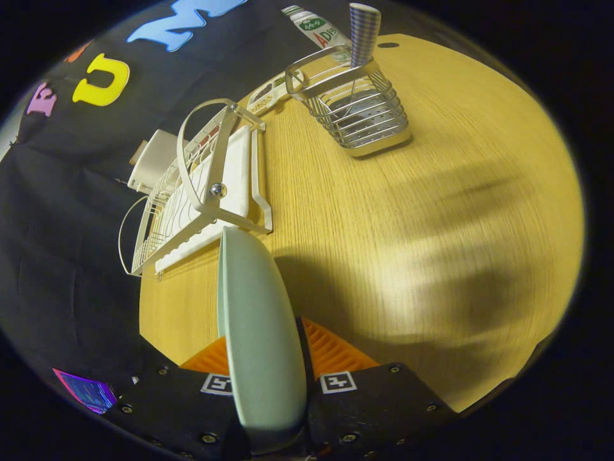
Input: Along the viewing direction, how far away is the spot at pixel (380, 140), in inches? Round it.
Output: The depth is 6 in.
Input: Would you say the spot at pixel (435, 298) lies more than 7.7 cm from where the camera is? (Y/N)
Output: Y
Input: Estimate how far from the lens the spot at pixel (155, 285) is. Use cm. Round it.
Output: It's about 44 cm away.
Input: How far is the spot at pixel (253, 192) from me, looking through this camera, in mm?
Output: Close to 249 mm.
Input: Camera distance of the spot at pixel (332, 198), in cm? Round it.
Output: Looks like 20 cm.
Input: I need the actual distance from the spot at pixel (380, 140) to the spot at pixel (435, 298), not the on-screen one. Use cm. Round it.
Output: Looks like 15 cm.
